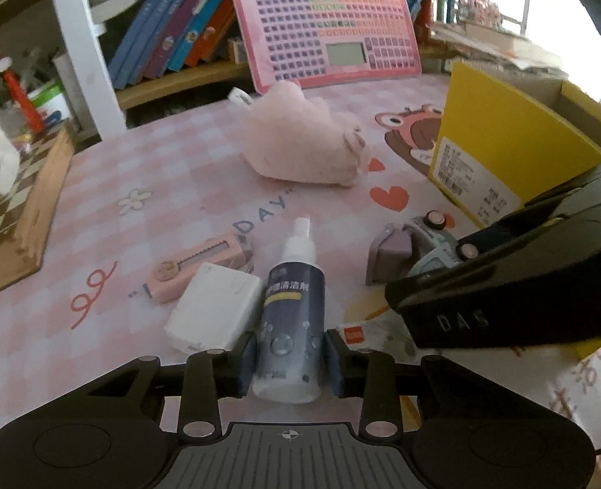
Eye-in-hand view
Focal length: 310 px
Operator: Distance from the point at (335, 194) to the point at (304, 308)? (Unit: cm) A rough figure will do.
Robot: roughly 14 centimetres
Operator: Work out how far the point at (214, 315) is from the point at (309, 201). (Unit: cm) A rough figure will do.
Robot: roughly 13 centimetres
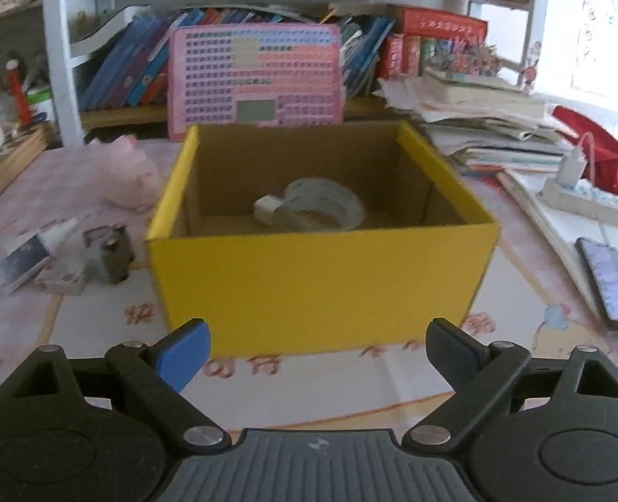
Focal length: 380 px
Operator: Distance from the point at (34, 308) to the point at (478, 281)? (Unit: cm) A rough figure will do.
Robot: roughly 41 centimetres
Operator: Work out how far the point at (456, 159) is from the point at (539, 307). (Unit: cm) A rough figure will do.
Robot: roughly 34 centimetres
